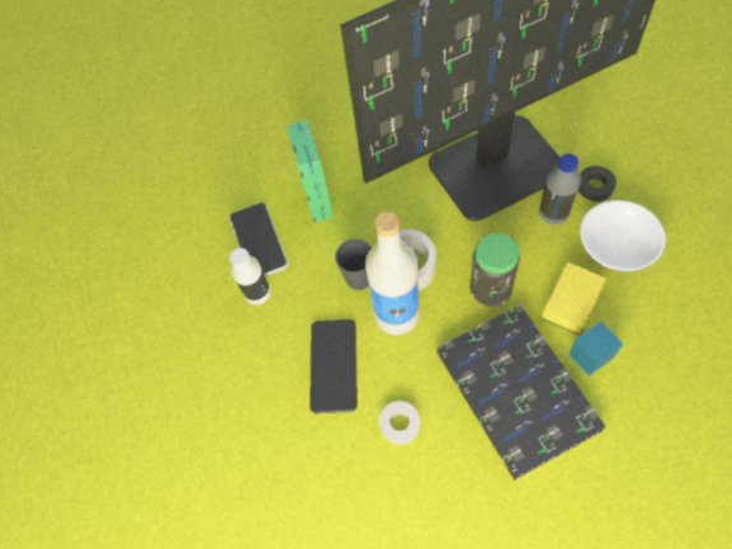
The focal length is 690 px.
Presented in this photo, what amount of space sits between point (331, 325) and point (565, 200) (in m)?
0.447

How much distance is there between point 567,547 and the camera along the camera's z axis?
0.987 m

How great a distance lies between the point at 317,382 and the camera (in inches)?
44.15

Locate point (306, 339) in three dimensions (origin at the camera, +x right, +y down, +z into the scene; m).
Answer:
(-0.102, 0.110, 1.167)

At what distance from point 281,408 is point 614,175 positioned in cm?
72.1

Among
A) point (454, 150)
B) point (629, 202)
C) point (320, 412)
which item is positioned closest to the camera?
point (320, 412)

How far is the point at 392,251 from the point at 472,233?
0.326m

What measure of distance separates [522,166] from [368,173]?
34.1cm

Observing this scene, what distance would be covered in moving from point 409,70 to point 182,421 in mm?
658

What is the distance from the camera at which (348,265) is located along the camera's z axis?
1198 mm

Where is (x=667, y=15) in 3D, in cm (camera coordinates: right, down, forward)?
(63.1, -54.1, 143.4)

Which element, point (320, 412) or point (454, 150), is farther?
point (454, 150)

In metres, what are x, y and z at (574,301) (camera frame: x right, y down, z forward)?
(0.340, 0.044, 1.128)

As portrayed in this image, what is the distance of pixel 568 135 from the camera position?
1.316 m

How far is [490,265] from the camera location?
1053 millimetres

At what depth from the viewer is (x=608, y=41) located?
44.28 inches

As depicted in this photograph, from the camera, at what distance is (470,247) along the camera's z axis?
122.1cm

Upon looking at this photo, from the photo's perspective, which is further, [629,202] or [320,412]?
[629,202]

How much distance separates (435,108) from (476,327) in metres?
0.359

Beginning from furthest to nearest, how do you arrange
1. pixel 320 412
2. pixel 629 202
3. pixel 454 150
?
1. pixel 454 150
2. pixel 629 202
3. pixel 320 412

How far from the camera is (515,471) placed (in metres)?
1.019

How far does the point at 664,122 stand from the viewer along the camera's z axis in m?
1.311
